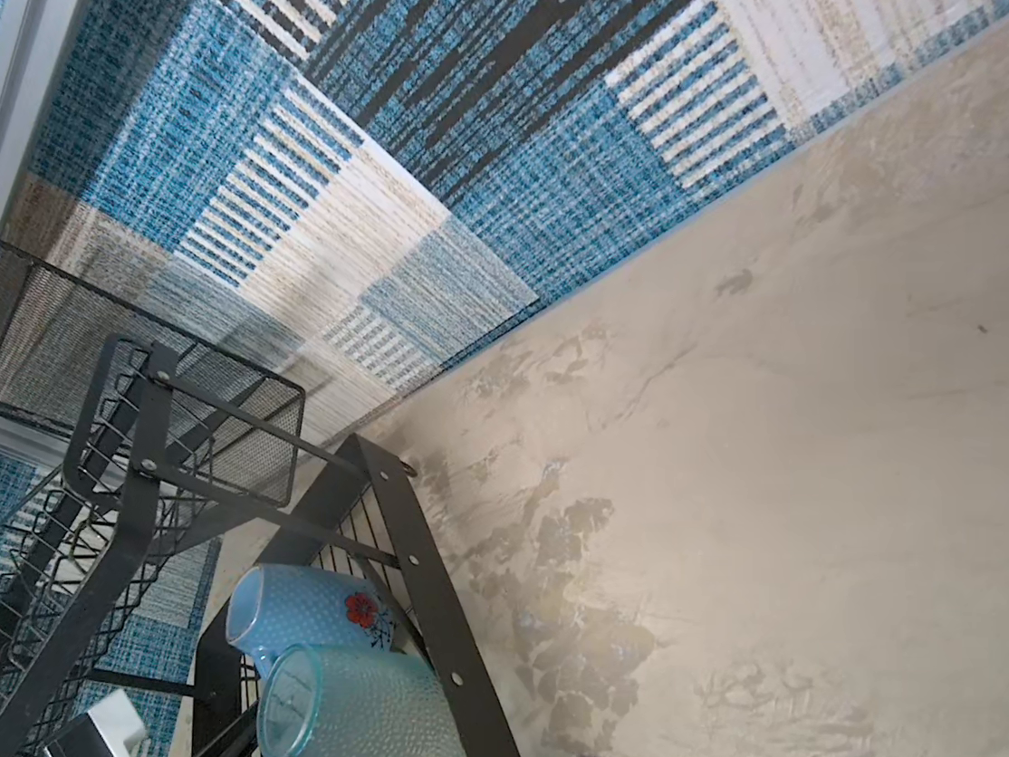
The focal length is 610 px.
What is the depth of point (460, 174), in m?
0.462
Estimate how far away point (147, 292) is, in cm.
59.5
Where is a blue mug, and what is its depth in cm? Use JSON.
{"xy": [312, 607], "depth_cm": 43.7}
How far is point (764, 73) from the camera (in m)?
0.383
